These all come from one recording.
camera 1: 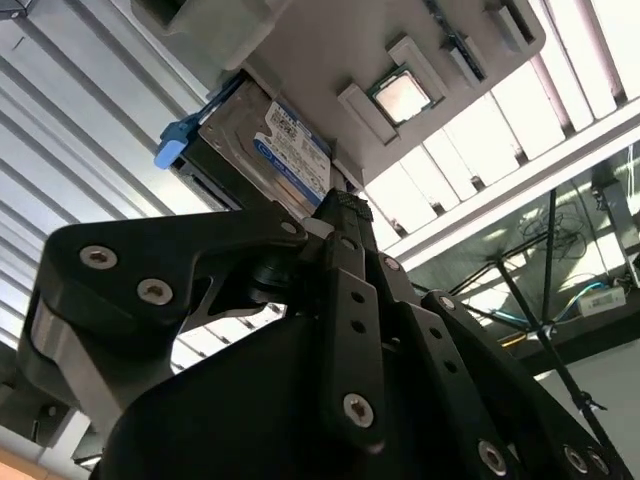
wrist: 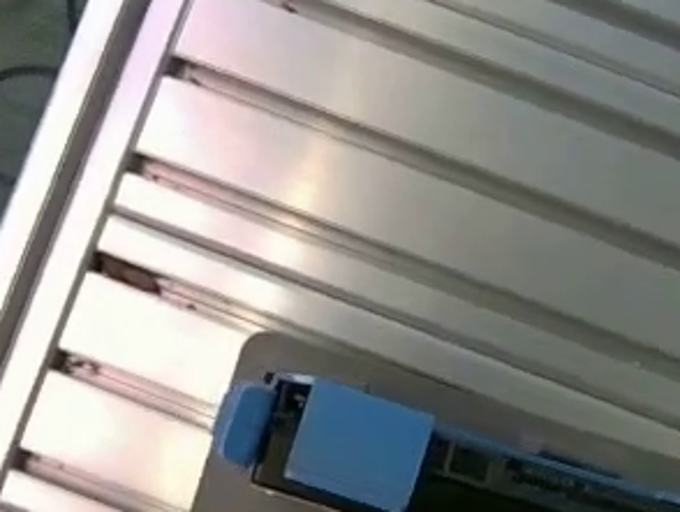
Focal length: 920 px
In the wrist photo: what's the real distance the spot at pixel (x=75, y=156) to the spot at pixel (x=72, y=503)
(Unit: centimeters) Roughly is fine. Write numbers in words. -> thirteen centimetres
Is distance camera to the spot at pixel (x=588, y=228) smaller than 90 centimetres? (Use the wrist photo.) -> yep
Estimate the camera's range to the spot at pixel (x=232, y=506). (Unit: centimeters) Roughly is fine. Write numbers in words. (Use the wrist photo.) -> thirty-three centimetres
